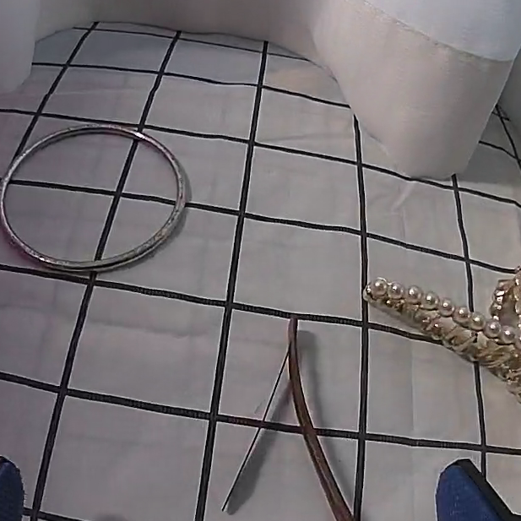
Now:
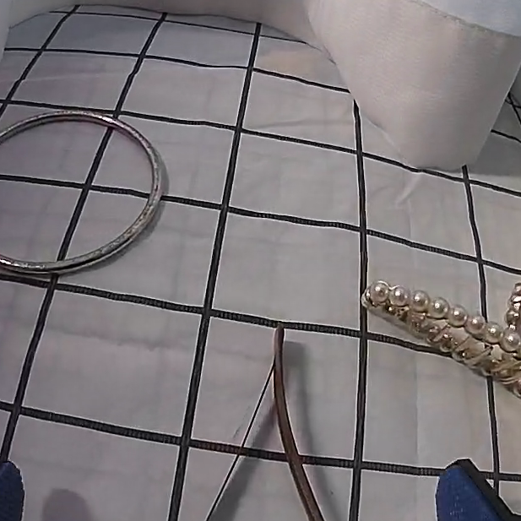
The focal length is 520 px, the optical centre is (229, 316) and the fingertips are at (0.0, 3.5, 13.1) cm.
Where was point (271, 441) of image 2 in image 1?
[287, 415]
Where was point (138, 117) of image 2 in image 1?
[160, 131]
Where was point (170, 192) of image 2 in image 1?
[193, 200]
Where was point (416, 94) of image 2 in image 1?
[410, 111]
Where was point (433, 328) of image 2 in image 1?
[425, 319]
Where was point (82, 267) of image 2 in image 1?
[117, 265]
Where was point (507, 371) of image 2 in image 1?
[491, 356]
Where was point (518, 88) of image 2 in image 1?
[505, 102]
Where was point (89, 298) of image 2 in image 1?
[125, 293]
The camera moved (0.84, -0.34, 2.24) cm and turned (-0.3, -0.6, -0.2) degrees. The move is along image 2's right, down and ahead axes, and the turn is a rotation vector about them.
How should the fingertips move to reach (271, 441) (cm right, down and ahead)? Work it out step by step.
Same point in image 1: (287, 415)
Lens distortion: small
Without the rotation = (287, 415) rotated by (0.3, 0.6, 0.2) degrees = (292, 413)
Shift in y = 413 - 441 = -28 px
Pixels from centre = 413 - 316 = 97 px
Depth = (focal length × move down - pixels from centre × move ahead) / shift = (520 × (-0.34) - 97 × 2.24) / (-28) = (-176.8 - 217.28) / (-28) = -394.08 / (-28) = 14.1 cm
Right of the camera = (x - centre x) × depth / focal length = (271 - 229) × 14.1 / 520 = 1.1 cm
Down from the camera = (y - centre y) × depth / focal length = (441 - 316) × 14.1 / 520 = 3.4 cm
From the fingertips = (right, down, depth) - fingertips = (1.1, 3.4, 14.1) - (0.0, 3.5, 13.1) = (1.1, -0.1, 1.0) cm
Would closing now pinch that exact spot? maybe
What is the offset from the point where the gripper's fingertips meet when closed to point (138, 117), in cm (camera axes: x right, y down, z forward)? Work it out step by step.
Same point in image 1: (160, 131)
Lens distortion: too large to triangulate
Depth by eye ≈ 18.7 cm
Right of the camera ≈ -3.5 cm
Down from the camera ≈ -7.6 cm
From the fingertips = (right, down, depth) - fingertips = (-3.5, -7.6, 18.7) - (0.0, 3.5, 13.1) = (-3.5, -11.1, 5.6) cm
Would closing now pinch that exact spot? no
